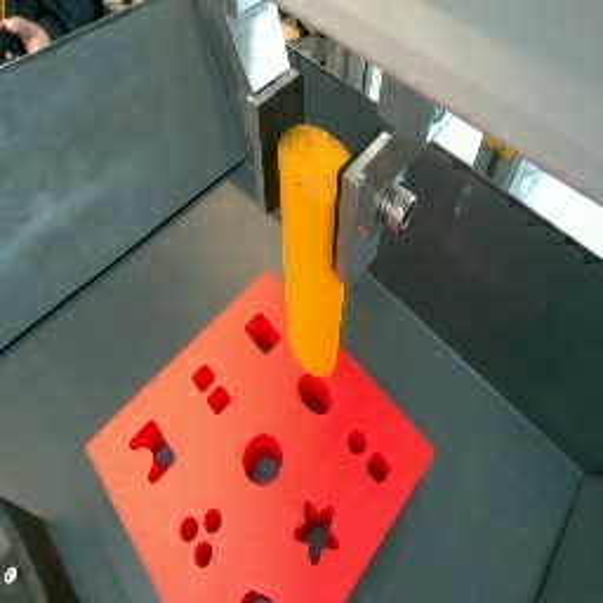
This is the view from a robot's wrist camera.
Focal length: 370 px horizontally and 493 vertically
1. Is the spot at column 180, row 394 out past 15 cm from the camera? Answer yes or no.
Yes
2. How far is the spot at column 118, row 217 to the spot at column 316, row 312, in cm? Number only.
42.0
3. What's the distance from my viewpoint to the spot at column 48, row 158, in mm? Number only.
456
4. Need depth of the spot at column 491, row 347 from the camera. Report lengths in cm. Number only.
40.3
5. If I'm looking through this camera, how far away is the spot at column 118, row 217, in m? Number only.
0.495
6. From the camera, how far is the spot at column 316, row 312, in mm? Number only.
169
